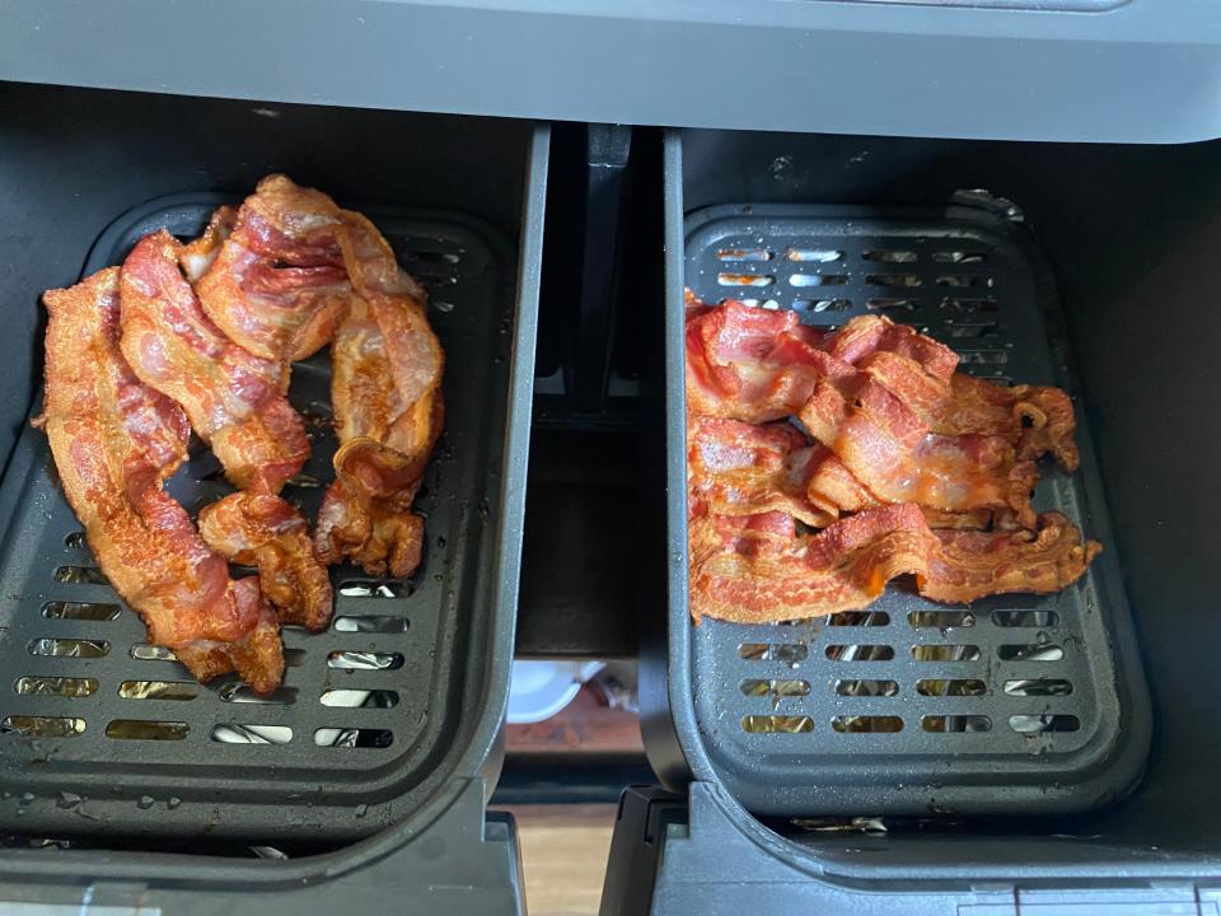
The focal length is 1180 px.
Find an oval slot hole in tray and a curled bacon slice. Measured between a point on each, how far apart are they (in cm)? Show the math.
Oval slot hole in tray: pixel (55, 686), depth ≈ 39.8 cm
Curled bacon slice: pixel (131, 494), depth ≈ 41.2 cm
Offset in the image plane ≈ 6.8 cm
Depth offset = 41.2 - 39.8 = 1.4 cm
Distance = √(offset in the image plane² + depth offset²) = √(6.8² + 1.4²) = 6.9 cm
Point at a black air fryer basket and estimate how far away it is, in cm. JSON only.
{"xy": [899, 650], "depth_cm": 41.4}
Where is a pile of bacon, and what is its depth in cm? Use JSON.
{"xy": [238, 405], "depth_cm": 42.9}
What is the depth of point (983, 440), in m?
0.43
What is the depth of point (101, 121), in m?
0.43
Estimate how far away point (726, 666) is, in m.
0.41
